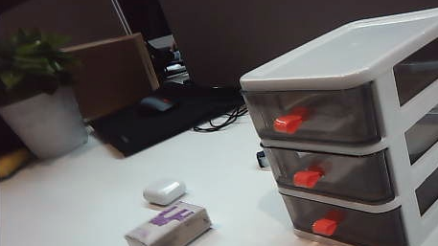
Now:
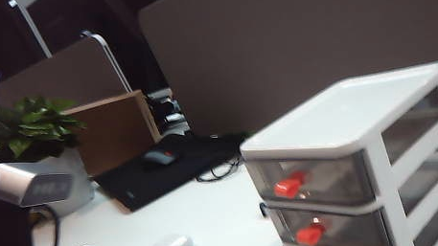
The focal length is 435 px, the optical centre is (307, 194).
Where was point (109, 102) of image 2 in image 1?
[107, 44]
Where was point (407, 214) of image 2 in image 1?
[412, 162]
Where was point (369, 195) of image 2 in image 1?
[374, 135]
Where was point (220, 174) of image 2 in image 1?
[218, 124]
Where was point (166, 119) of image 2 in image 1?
[166, 68]
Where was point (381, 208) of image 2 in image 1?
[386, 149]
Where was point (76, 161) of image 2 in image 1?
[70, 101]
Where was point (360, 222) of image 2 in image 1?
[362, 165]
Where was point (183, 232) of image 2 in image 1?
[177, 177]
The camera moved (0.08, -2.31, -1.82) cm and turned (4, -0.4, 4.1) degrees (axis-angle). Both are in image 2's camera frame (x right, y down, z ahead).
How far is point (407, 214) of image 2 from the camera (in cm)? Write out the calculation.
Same point in image 1: (412, 162)
Lens distortion: small
Corrected for the turn = (412, 162) rotated by (-4, 0.4, -4.1) degrees = (413, 185)
Parallax in y = 185 - 214 = -29 px
Pixels from centre = 185 - 194 = -9 px
Depth = (focal length * move down - pixels from centre * move ahead) / parallax = (435 * (-2.31) - (-9) * (-1.82)) / (-29) = (-1004.85 - 16.38) / (-29) = -1021.23 / (-29) = 35.2 cm
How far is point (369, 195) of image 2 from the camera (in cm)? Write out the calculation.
Same point in image 1: (374, 135)
Lens distortion: small
Corrected for the turn = (374, 135) rotated by (-4, 0.4, -4.1) degrees = (373, 161)
Parallax in y = 161 - 195 = -34 px
Pixels from centre = 161 - 194 = -33 px
Depth = (focal length * move down - pixels from centre * move ahead) / parallax = (435 * (-2.31) - (-33) * (-1.82)) / (-34) = (-1004.85 - 60.06) / (-34) = -1064.91 / (-34) = 31.3 cm
